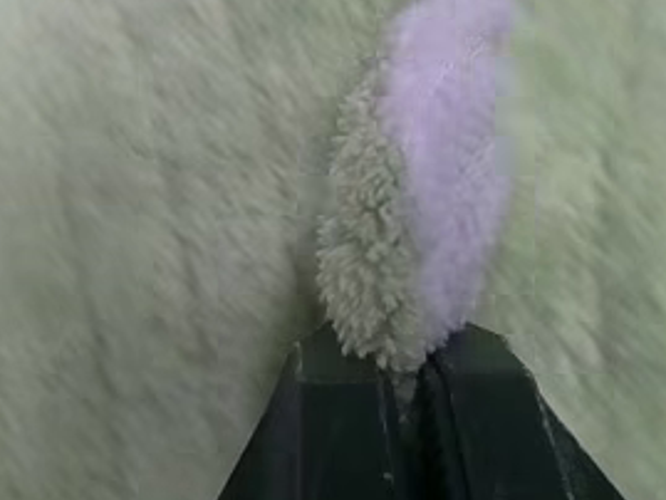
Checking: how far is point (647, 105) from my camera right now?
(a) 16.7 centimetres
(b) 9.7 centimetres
b
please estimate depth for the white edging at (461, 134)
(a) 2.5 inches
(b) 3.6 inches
b
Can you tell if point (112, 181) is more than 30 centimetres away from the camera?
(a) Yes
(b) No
b
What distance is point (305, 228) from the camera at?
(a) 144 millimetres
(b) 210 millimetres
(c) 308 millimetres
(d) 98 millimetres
d
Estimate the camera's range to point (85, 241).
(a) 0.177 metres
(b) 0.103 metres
b
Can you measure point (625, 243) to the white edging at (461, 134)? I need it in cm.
1.9 centimetres
